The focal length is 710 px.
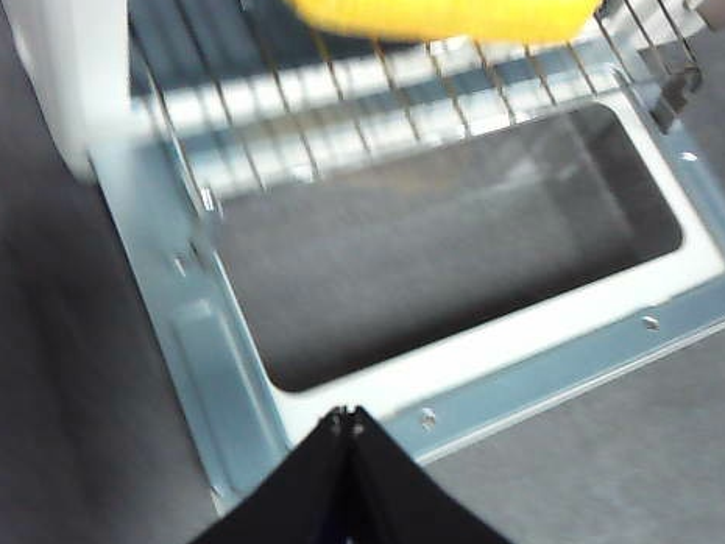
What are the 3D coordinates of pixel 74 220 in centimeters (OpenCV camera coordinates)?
(-12.7, -2.3, 31.0)

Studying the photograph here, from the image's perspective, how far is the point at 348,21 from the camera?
10.35 inches

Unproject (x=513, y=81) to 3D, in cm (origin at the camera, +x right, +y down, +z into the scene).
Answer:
(7.9, -10.0, 37.6)

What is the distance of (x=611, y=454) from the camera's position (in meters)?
0.344

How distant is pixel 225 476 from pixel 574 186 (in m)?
0.249

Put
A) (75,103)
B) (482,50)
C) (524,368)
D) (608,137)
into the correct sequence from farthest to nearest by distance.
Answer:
(608,137), (482,50), (524,368), (75,103)

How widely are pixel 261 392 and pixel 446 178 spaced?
0.162 m

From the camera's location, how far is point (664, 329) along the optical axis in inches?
12.75

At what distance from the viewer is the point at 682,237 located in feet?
1.180

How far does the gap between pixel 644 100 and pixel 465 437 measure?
23.2cm

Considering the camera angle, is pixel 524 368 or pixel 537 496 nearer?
pixel 524 368

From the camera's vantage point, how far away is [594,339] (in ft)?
1.025

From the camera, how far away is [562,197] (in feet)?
1.290

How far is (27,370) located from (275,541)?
0.233m

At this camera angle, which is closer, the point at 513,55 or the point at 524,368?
the point at 524,368

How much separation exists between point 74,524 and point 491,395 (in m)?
0.170

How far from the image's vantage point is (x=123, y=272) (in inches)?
12.10

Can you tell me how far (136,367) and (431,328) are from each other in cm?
13.6

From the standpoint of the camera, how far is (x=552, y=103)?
1.303 feet

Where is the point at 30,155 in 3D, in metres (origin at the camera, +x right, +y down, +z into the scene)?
(-0.148, -0.052, 0.315)

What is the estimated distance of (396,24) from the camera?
0.265m

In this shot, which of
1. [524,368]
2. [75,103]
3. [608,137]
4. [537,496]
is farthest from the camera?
[608,137]

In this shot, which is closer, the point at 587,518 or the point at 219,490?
the point at 219,490
